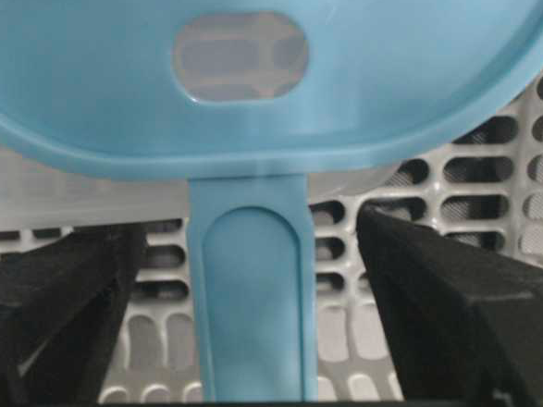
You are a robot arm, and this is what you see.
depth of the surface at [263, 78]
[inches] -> About 4.2 in.
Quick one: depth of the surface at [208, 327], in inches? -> Around 4.9 in.
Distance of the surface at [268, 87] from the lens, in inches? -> The depth is 4.2 in.
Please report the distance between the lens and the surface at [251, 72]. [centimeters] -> Its depth is about 10.6 cm.
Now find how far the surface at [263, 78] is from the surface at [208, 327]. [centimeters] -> Straight line: 5.3 cm.
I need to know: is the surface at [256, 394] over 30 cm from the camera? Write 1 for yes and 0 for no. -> 0
